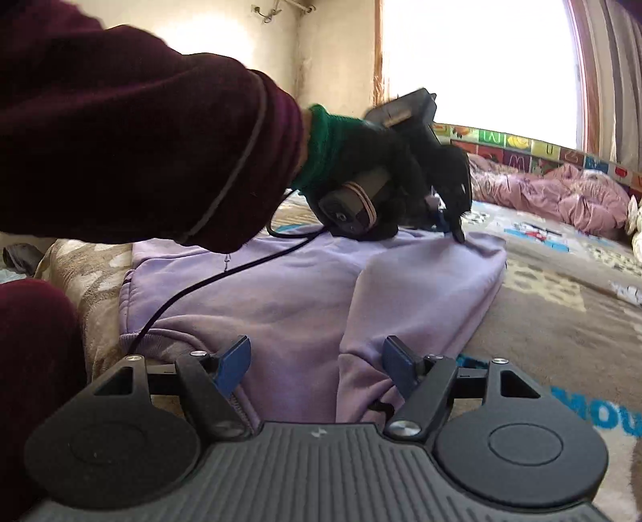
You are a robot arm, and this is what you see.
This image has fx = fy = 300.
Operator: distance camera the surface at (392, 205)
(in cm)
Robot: 23.5 cm
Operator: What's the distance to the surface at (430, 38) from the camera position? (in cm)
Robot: 146.8 cm
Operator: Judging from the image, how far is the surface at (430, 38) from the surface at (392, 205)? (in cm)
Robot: 209.1 cm
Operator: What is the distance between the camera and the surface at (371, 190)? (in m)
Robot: 0.219 m
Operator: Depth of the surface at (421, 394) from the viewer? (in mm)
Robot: 70 mm
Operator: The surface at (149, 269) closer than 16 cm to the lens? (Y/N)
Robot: N
